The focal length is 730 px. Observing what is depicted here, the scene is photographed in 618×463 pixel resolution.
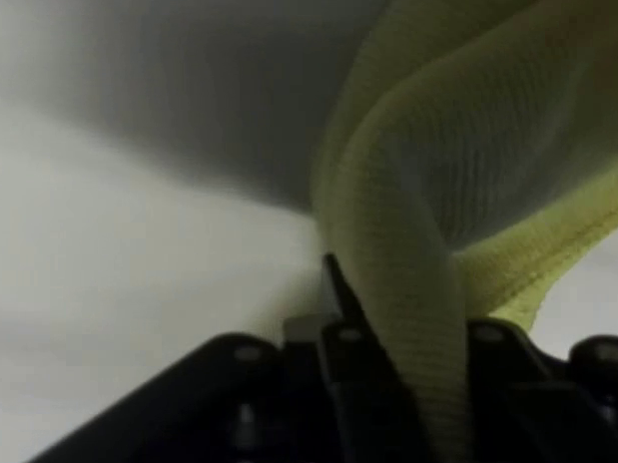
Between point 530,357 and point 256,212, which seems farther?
point 256,212

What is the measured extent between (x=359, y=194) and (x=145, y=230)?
5.8 cm

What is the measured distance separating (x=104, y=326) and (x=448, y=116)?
101 mm

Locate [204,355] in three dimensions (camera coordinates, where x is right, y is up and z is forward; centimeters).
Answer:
(-1.7, -2.0, 12.0)

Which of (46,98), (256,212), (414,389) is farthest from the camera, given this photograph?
(256,212)

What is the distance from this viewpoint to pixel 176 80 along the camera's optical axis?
15.0 cm

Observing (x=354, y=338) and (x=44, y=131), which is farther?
(x=44, y=131)

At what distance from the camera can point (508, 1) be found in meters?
0.150

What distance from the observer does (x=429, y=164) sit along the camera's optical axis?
143 mm

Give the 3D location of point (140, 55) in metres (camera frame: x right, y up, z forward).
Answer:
(-0.034, 0.036, 0.145)

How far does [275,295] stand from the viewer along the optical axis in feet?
0.629

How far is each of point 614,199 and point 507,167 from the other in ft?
0.146

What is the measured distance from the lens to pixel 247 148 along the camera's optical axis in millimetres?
164

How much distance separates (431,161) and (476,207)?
0.61 inches

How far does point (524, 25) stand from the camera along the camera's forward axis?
5.88 inches

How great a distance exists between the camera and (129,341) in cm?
19.1

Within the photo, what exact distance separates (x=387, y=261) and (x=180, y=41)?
0.200ft

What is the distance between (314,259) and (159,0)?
77 millimetres

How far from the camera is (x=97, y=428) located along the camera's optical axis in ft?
0.329

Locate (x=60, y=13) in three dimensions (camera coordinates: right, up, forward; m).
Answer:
(-0.048, 0.042, 0.137)

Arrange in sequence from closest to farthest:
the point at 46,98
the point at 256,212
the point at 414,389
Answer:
the point at 414,389, the point at 46,98, the point at 256,212

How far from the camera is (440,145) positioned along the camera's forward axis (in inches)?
5.65

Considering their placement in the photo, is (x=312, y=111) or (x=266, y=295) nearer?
(x=312, y=111)
